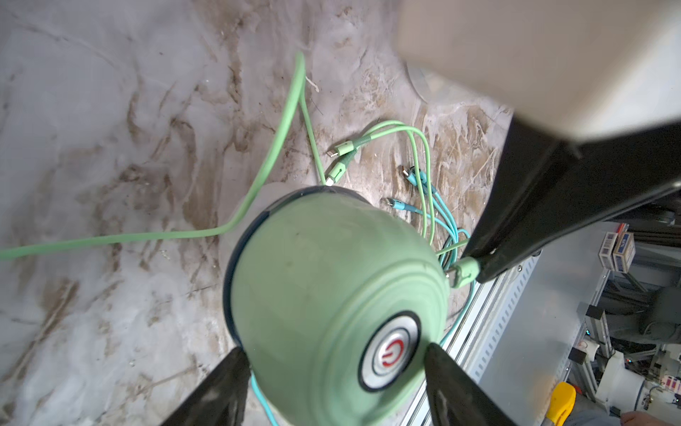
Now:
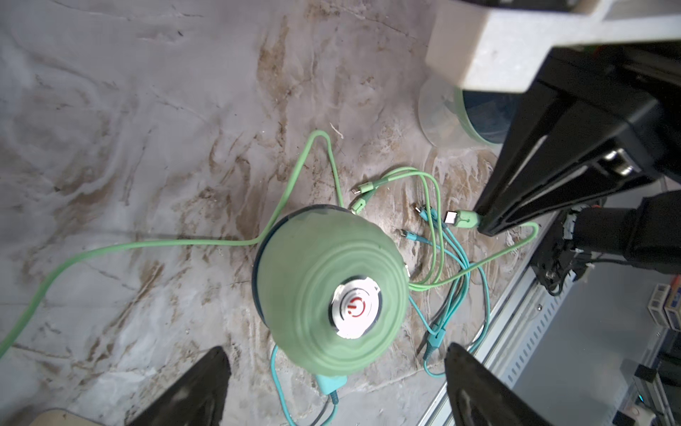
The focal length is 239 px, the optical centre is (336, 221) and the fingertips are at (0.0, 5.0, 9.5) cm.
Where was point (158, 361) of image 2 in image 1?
[93, 409]
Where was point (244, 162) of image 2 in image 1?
[185, 125]
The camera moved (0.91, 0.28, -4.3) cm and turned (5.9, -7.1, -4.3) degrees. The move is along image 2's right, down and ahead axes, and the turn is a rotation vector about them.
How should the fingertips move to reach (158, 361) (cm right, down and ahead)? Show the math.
Same point in image 1: (93, 409)
Lens distortion: small
With the camera's turn undone = (93, 409) rotated by (-5.9, 7.1, 4.3) degrees = (117, 409)
Shift in y = 409 - 361 = 48 px
Pixels from centre = 409 - 221 = 188 px
Depth = (focal length * move down - pixels from centre * move ahead) / shift = (239 * 0.28 - 188 * (-4.3)) / 48 = (66.92 - (-808.4)) / 48 = 875.32 / 48 = 18.2 cm
Right of the camera ~ -13.6 cm
Down from the camera ~ 10.0 cm
Offset = (right, down, depth) - fingertips = (-13.6, 10.0, 18.2) - (0.0, 5.0, 9.5) = (-13.6, 5.0, 8.7) cm
Between the fingers? no
